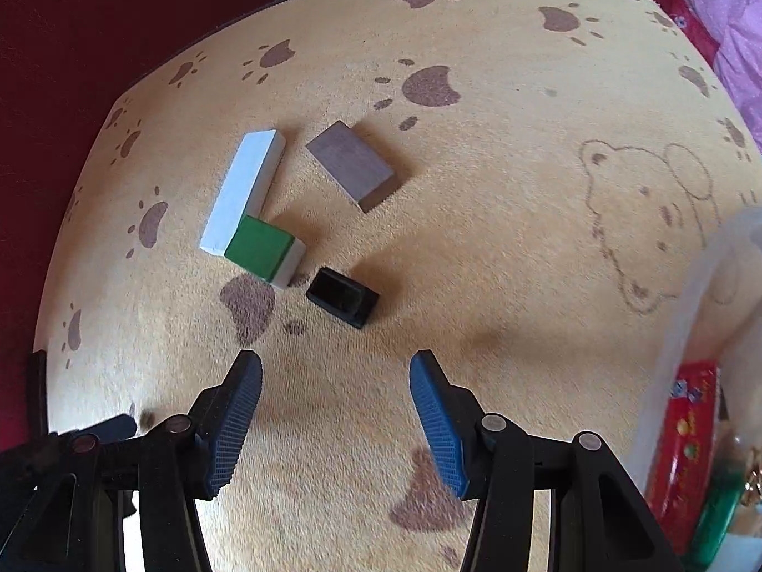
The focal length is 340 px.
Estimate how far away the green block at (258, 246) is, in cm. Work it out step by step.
Physical size ~ 2.8 cm
Opposite edges: (247, 270), (270, 225)
Apparent size = sqrt((270 - 247)**2 + (270 - 225)**2) = 51 px
Depth = focal length * physical size / apparent size = 340 * 2.8 / 51 = 18.7 cm
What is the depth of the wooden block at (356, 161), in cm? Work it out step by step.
Physical size ~ 2.7 cm
Opposite edges: (335, 181), (371, 148)
Apparent size = sqrt((371 - 335)**2 + (181 - 148)**2) = 49 px
Depth = focal length * physical size / apparent size = 340 * 2.7 / 49 = 18.7 cm
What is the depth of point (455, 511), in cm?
12.1
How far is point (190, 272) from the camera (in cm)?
22.7
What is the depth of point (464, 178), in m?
0.170
